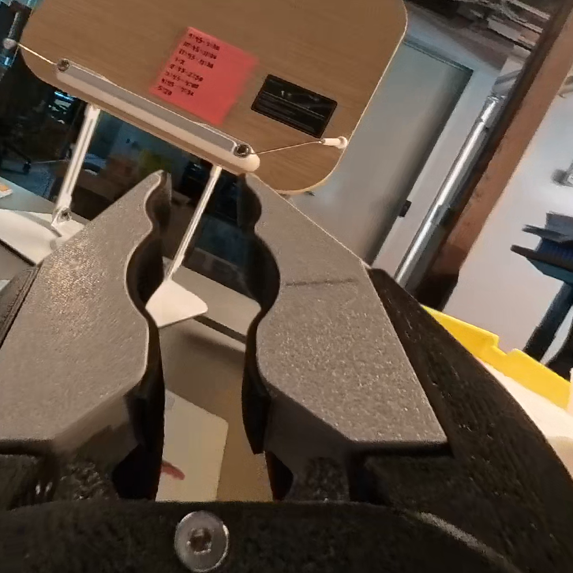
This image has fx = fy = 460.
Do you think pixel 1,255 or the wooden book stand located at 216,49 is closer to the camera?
Pixel 1,255.
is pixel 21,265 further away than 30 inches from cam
No.
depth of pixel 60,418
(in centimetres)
6.6 centimetres.
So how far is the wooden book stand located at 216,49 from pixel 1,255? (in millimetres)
272 millimetres.
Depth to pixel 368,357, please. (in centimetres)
8.2 centimetres.
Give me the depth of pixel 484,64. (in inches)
154.4 inches.
